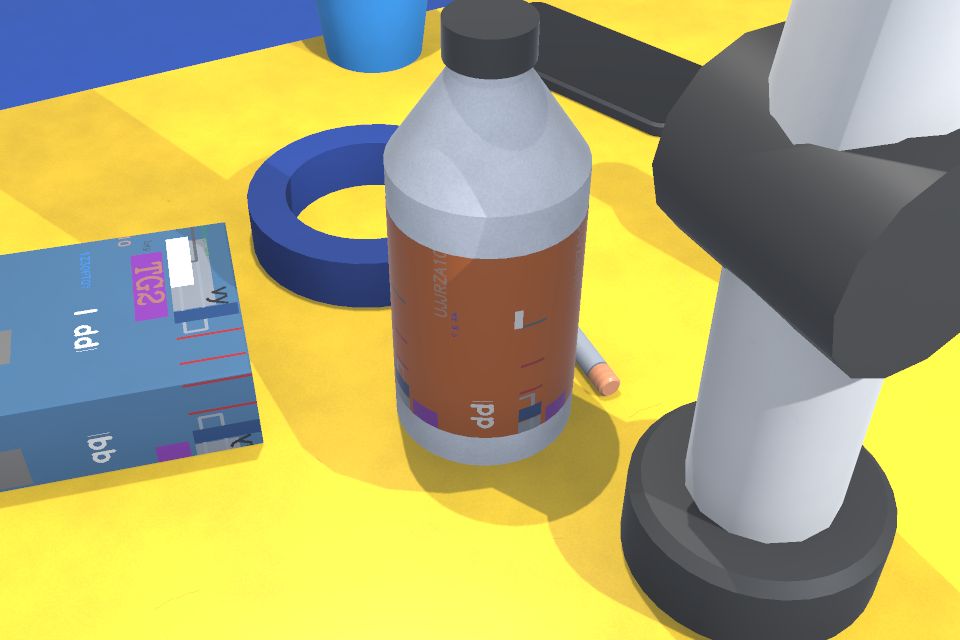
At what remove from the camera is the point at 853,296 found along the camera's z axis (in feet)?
0.874

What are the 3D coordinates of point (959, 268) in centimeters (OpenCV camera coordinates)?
(11.8, -1.3, 28.4)

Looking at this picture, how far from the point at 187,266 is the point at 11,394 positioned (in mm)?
86

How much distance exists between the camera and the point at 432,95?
0.360m

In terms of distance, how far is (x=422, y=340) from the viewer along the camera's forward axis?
0.397m

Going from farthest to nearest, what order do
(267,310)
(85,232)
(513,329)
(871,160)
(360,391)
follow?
(85,232), (267,310), (360,391), (513,329), (871,160)

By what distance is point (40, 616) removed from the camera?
14.82 inches

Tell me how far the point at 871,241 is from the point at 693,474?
130mm

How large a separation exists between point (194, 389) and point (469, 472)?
104 millimetres

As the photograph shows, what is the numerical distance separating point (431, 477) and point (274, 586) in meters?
0.070

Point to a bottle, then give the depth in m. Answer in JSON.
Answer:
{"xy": [486, 244], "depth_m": 0.360}

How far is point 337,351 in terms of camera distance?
474mm

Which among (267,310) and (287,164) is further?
(287,164)

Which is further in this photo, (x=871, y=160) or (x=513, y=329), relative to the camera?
(x=513, y=329)

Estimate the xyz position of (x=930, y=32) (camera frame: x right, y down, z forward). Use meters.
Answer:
(0.097, -0.062, 0.249)

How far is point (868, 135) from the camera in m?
0.266

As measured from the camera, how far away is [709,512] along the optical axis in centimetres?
36.4

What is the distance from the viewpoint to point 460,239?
14.18 inches
